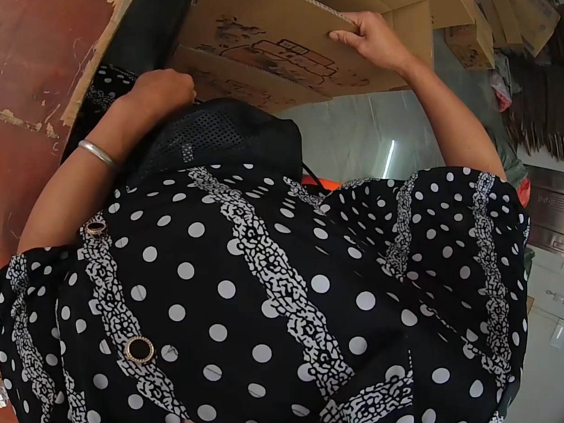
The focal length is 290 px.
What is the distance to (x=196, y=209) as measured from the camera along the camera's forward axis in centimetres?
18.7

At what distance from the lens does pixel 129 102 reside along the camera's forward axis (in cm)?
26.3

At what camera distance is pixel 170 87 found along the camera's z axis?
303 millimetres

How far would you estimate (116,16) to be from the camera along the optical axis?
23.8 cm

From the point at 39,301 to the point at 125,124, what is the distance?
203 millimetres

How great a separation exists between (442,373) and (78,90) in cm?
41.5

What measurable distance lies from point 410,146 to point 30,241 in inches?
68.60

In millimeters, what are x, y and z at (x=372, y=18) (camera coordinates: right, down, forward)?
(143, -263, 322)

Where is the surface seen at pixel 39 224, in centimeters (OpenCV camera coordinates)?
(-24.0, 1.7, 20.9)

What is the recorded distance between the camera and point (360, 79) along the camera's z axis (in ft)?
1.744

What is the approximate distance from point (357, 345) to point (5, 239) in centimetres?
39.5

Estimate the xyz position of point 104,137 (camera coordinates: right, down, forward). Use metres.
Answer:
(-0.181, -0.077, 0.246)

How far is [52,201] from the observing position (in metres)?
0.216

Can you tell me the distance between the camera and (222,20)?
37.7 centimetres

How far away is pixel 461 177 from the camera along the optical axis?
30.1cm

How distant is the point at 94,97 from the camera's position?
30.4 cm

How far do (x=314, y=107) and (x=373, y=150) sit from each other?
0.422 metres

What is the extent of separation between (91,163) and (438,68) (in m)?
2.178
